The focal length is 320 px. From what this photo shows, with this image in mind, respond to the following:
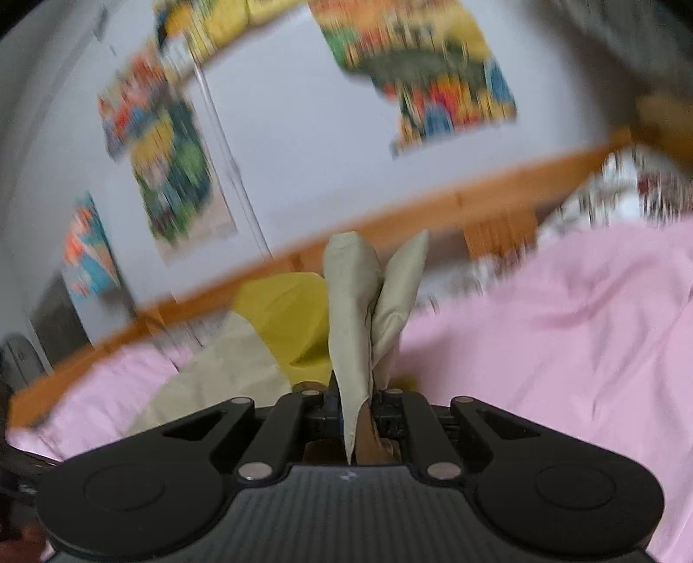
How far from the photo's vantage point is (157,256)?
74.8cm

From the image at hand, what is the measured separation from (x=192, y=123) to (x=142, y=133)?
20.2 centimetres

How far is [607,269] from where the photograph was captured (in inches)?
8.84

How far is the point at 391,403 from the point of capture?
0.318 feet

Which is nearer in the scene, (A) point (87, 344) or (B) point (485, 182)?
(B) point (485, 182)

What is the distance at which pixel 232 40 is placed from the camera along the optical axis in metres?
0.48

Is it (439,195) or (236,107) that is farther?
(236,107)

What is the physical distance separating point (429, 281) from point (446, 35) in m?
0.45

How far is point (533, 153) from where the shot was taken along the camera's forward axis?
430 millimetres

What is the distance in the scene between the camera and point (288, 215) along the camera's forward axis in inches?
23.77

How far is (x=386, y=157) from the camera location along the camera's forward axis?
512mm

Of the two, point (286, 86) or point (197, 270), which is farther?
point (197, 270)

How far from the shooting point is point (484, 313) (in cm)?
34.8

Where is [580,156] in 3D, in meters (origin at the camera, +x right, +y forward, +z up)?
(0.344, 0.346, 0.211)

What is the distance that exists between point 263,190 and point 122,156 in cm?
52.6

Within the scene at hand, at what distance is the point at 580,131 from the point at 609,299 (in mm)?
376

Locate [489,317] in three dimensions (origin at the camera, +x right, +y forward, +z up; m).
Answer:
(0.158, 0.336, -0.022)

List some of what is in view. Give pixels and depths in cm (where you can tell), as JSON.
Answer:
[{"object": "garment", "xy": [351, 303]}, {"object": "pink sheet", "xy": [542, 346], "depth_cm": 24.7}]
